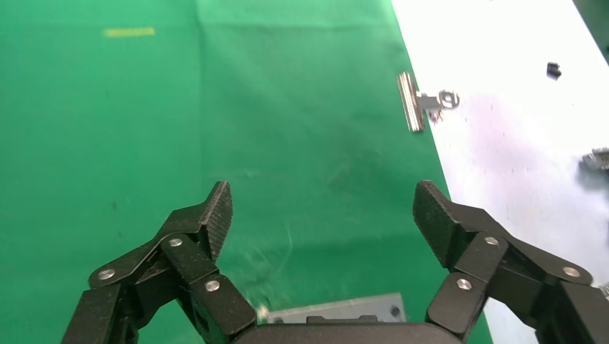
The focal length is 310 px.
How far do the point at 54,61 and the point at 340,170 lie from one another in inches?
12.68

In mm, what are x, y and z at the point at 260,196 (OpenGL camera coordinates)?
(-46, -20, -312)

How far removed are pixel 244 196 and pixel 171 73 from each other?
0.538ft

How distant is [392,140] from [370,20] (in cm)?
17.6

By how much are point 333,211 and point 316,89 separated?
14.6cm

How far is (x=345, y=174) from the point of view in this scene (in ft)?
1.10

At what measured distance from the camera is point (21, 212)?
0.907ft

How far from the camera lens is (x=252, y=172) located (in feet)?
1.04

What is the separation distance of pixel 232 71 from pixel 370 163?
0.19 metres

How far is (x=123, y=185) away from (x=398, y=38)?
373 millimetres

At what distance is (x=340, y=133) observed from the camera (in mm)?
350

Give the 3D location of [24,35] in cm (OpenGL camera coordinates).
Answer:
(-30.0, 14.9, -33.0)

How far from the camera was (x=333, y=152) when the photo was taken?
0.34 m

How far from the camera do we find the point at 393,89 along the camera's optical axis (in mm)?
384

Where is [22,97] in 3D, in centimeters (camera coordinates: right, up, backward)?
(-28.3, 7.8, -30.9)

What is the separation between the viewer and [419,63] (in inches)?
16.09

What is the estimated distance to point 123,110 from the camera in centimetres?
32.2

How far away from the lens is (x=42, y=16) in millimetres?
341
